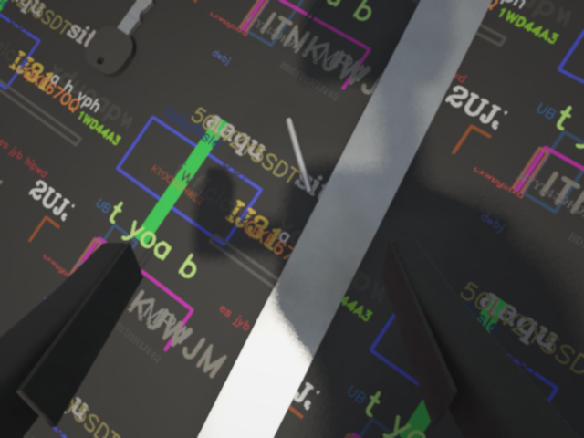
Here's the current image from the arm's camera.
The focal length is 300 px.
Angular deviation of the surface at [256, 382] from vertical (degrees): 90
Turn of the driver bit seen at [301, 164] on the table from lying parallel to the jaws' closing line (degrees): 75
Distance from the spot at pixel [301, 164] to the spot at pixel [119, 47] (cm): 11.5
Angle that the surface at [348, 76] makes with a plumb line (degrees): 90
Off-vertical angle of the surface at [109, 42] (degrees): 90
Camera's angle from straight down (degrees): 8
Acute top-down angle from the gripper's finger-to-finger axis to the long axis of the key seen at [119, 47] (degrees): 54
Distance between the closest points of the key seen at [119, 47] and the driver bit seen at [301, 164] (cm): 9.0
